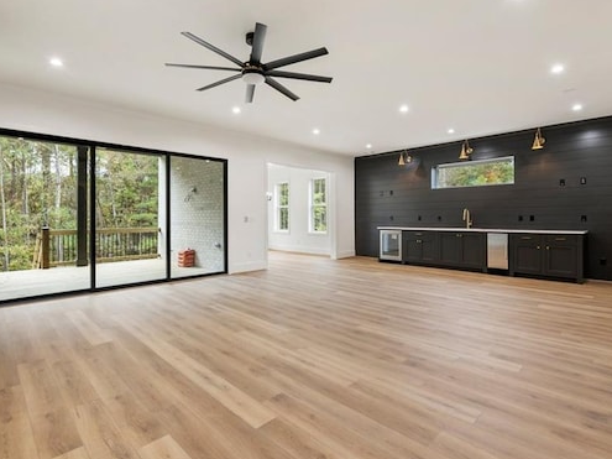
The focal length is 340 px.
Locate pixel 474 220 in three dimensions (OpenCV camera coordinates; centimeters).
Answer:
(383, -21, 775)

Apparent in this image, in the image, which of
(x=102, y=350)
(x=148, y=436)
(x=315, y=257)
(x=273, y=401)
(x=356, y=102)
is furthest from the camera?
(x=315, y=257)

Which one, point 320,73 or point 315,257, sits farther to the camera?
point 315,257

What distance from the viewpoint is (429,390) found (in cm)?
237

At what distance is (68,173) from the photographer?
528 cm

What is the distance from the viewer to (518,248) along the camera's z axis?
6595mm

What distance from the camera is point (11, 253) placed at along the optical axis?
16.2 ft

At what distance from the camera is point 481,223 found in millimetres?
7648

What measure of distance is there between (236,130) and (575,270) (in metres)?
6.80

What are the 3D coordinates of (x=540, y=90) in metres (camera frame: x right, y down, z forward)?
(3.28, -1.94, 4.67)

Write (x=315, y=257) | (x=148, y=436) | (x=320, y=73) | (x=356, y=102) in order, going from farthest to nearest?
(x=315, y=257) > (x=356, y=102) > (x=320, y=73) > (x=148, y=436)

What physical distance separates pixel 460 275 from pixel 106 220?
257 inches

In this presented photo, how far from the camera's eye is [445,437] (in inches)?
73.9

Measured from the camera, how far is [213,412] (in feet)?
6.99

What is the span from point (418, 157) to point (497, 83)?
4.29 m

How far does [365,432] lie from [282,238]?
33.5ft

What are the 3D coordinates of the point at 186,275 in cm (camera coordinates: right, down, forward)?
(-228, 86, 661)

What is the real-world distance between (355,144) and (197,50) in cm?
529

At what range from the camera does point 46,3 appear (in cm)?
280

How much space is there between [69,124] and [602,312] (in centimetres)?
762

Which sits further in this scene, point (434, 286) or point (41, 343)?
point (434, 286)

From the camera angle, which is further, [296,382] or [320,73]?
[320,73]

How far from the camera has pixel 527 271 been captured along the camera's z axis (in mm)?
6501
